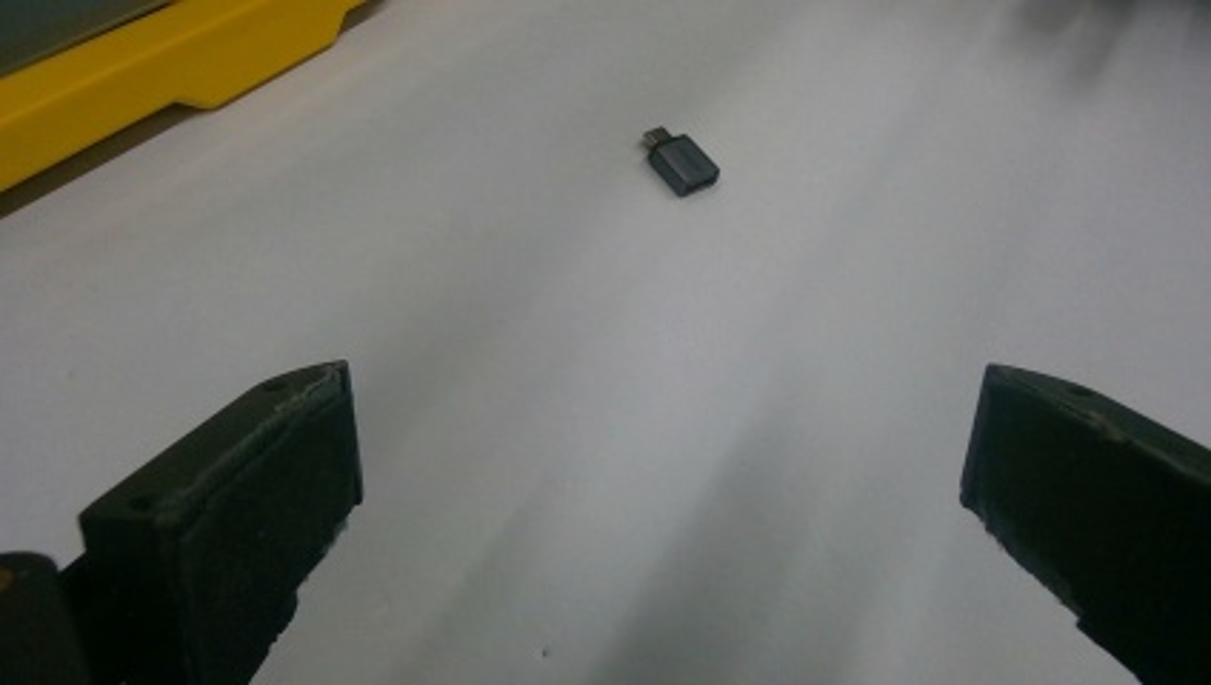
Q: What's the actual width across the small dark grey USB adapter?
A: 1.5 centimeters
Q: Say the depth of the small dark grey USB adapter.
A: 19.4 centimeters
